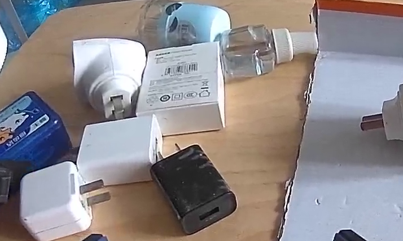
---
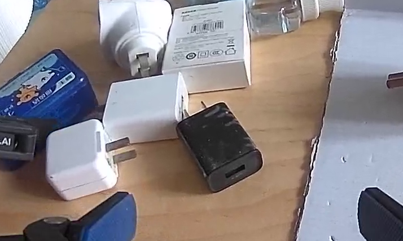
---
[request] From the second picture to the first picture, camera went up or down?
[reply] up
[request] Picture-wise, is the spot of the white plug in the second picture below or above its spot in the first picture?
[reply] above
